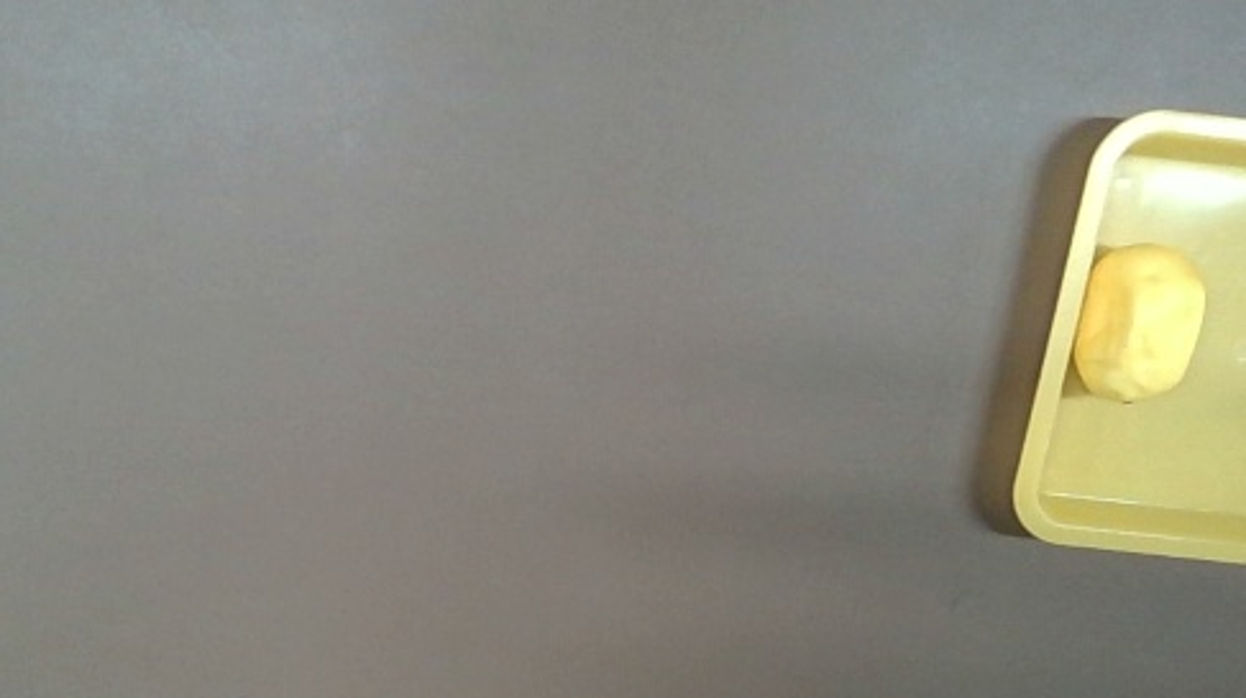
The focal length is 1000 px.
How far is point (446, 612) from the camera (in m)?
0.66
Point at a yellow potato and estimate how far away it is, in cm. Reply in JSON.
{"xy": [1144, 292], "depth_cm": 56.4}
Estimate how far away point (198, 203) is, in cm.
61.5
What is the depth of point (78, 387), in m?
0.64
